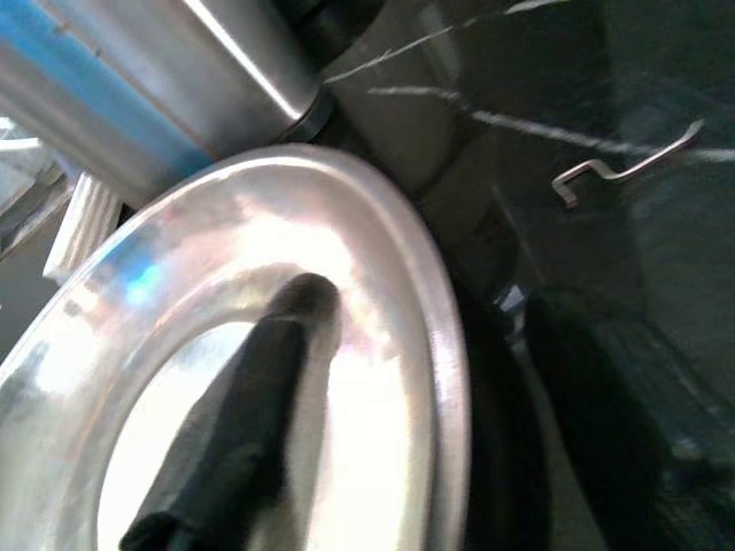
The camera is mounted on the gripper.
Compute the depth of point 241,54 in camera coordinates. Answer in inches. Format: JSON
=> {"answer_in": 7.4}
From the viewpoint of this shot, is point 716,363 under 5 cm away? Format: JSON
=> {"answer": false}
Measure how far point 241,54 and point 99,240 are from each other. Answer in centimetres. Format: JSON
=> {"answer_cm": 14.2}
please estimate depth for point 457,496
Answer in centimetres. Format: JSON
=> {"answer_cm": 6.8}
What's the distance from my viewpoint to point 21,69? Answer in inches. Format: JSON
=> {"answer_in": 6.6}
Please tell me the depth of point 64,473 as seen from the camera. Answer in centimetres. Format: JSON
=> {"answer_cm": 16.8}
